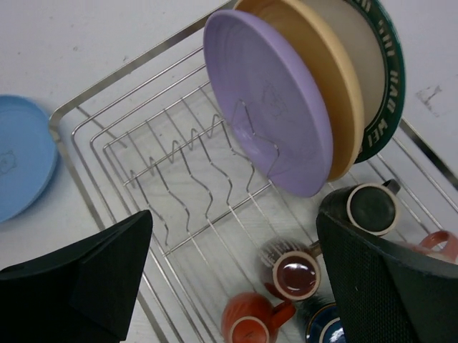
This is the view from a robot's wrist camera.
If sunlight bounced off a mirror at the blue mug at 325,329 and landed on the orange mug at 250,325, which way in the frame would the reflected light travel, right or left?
left
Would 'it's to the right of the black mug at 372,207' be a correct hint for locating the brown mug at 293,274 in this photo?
no
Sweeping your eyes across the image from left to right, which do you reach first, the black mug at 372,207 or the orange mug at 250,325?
the orange mug
